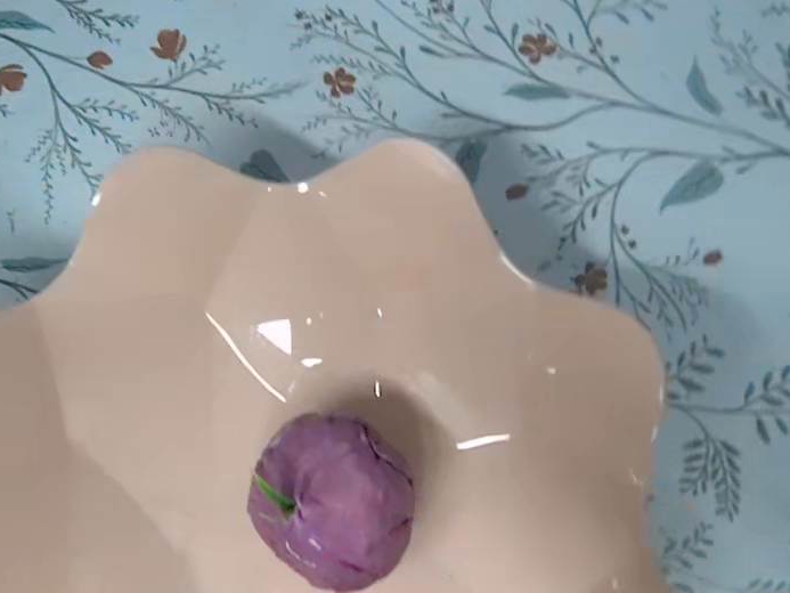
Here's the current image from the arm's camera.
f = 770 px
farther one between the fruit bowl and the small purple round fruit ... The fruit bowl
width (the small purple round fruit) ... 2.2 inches
